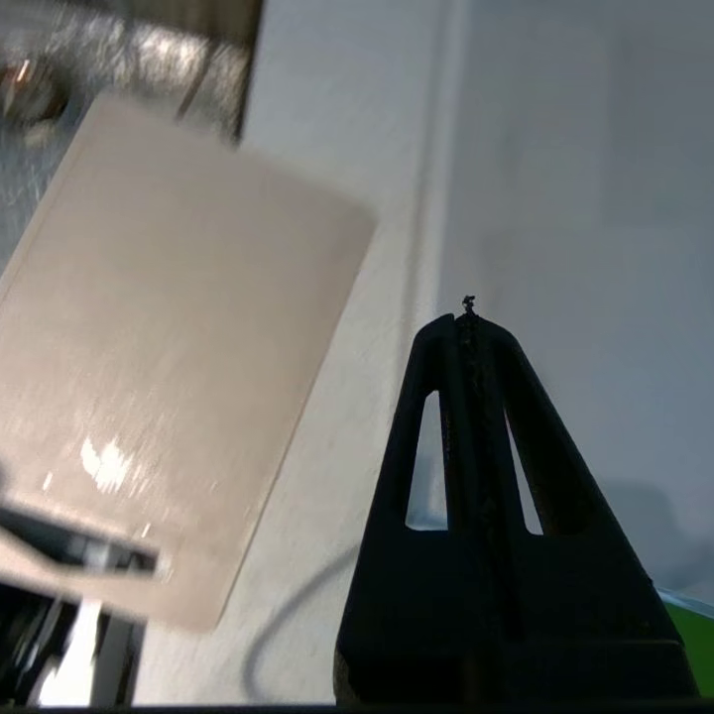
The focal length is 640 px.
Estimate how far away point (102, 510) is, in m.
0.486
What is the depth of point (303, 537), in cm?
52.0
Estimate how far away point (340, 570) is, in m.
0.523
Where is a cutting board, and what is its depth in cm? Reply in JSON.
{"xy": [116, 415], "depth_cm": 49.8}
